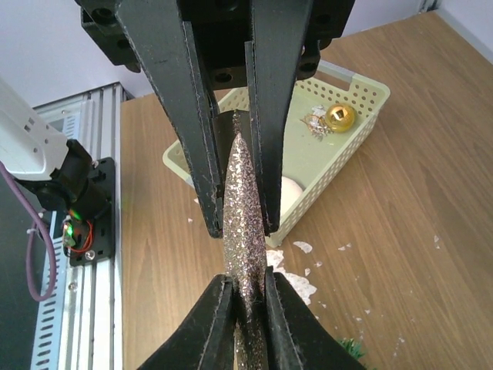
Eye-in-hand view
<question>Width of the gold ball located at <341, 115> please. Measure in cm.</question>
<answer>4.7 cm</answer>
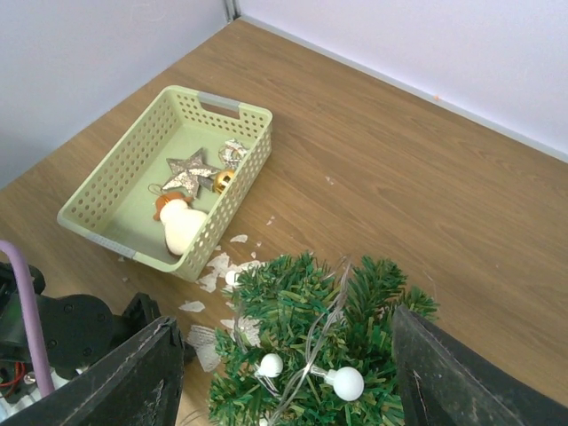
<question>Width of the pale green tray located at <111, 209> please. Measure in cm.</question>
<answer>21.5 cm</answer>
